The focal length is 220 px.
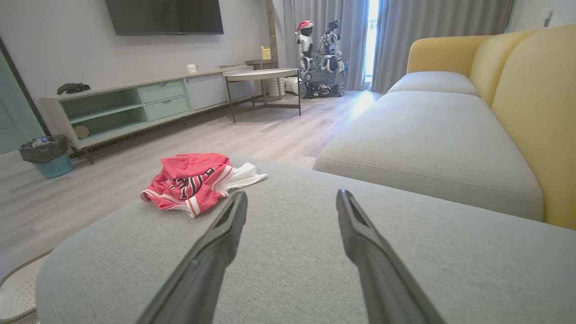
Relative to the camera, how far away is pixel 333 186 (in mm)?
455

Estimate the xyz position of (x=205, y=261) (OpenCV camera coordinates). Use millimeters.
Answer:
(-27, 26, 71)

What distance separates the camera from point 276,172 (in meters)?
0.531

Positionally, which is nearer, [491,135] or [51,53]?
[491,135]

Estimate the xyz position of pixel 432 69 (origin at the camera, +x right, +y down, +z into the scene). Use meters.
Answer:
(1.558, -1.196, 2.334)

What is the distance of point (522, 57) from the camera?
86.5cm

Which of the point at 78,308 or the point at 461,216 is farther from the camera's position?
the point at 461,216

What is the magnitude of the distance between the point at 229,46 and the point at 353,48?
186.8 centimetres

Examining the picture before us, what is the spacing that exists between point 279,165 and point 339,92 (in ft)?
10.096

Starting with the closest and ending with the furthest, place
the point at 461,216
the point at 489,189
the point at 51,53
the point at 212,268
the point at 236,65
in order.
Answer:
the point at 212,268 < the point at 461,216 < the point at 489,189 < the point at 51,53 < the point at 236,65

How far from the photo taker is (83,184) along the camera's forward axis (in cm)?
138.0

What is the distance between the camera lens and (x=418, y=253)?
27.8 cm

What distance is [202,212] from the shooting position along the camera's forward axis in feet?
1.313

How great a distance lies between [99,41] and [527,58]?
9.054ft

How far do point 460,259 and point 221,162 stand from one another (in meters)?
0.454

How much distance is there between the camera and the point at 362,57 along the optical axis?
3.378 metres

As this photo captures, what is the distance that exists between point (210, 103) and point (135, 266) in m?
2.444

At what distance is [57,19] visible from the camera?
4.916ft

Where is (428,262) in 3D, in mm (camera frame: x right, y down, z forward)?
(171, 101, 265)

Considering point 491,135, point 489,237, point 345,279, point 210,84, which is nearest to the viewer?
point 345,279

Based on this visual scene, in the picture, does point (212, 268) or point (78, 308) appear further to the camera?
point (78, 308)

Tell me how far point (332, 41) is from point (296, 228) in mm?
3562

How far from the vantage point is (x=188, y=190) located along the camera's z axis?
0.424 meters
